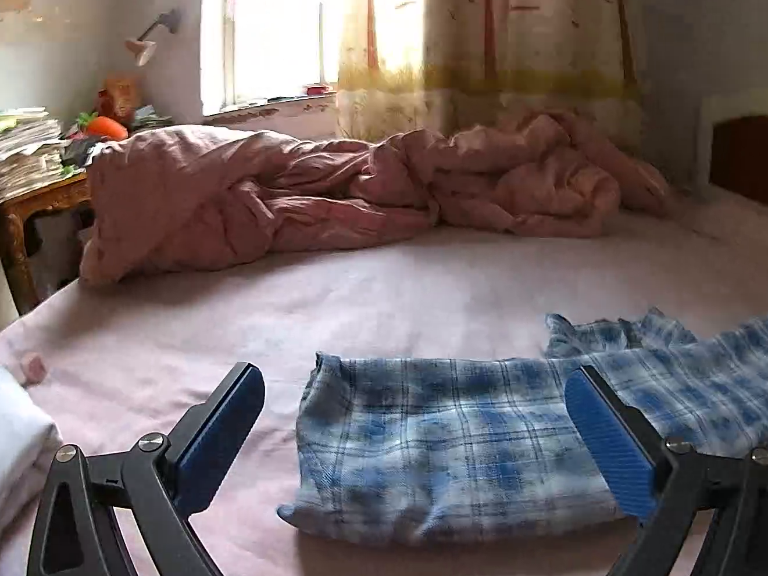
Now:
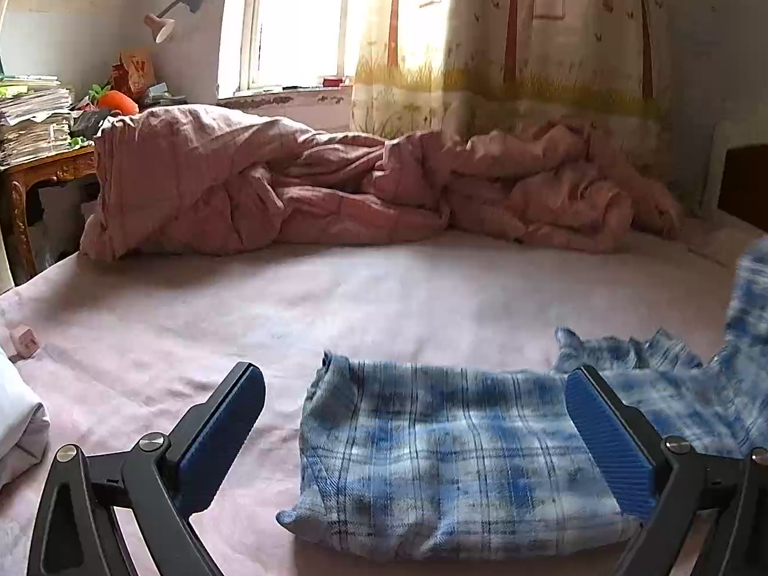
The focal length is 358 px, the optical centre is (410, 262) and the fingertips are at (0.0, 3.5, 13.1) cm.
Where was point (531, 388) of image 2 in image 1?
[519, 374]
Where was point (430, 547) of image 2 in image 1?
[423, 532]
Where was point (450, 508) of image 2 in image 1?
[441, 493]
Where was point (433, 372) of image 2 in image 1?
[423, 365]
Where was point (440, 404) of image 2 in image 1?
[431, 395]
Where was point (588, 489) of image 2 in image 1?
[576, 468]
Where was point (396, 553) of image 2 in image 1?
[391, 538]
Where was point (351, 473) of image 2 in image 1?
[345, 465]
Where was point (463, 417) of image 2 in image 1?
[453, 406]
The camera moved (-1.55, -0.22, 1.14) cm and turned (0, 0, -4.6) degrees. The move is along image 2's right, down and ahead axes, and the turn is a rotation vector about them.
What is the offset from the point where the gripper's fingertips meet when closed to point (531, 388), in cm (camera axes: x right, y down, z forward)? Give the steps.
Same point in image 1: (519, 374)
Lens distortion: too large to triangulate
Depth ≈ 26.8 cm
Right of the camera ≈ 9.9 cm
Down from the camera ≈ 10.3 cm
Offset = (right, down, depth) − fingertips = (9.9, 10.3, 26.8) − (0.0, 3.5, 13.1) = (9.9, 6.8, 13.7) cm
Would the fingertips close on that exact spot? no
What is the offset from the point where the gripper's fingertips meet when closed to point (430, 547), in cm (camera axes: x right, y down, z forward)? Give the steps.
Same point in image 1: (423, 532)
Lens distortion: too large to triangulate
Depth ≈ 14.6 cm
Right of the camera ≈ 1.1 cm
Down from the camera ≈ 15.2 cm
Offset = (right, down, depth) − fingertips = (1.1, 15.2, 14.6) − (0.0, 3.5, 13.1) = (1.1, 11.7, 1.5) cm
Would the fingertips close on that exact spot? no
